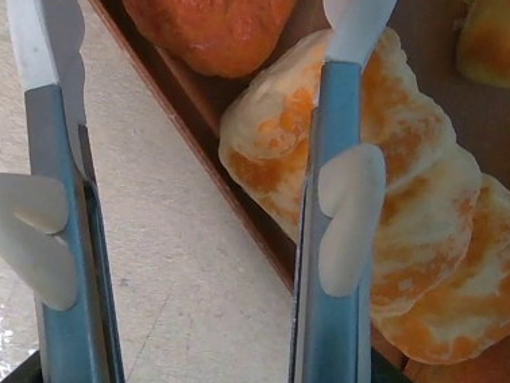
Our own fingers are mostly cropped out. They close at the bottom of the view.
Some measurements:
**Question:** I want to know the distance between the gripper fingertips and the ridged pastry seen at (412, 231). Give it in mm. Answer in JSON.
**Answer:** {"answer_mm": 80}

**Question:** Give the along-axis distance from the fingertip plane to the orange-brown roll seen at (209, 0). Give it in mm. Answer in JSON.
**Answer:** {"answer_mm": 75}

